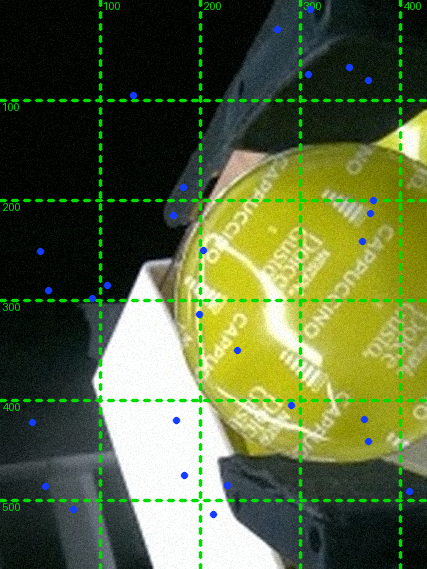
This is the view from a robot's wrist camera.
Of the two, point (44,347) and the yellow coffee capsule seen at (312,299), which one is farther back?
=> point (44,347)
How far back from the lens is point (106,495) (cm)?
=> 205.0 cm
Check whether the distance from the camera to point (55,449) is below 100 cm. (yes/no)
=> no
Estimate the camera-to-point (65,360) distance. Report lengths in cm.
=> 237.0 cm
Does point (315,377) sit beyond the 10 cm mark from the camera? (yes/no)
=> no
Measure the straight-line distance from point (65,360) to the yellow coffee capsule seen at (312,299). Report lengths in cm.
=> 238.8 cm
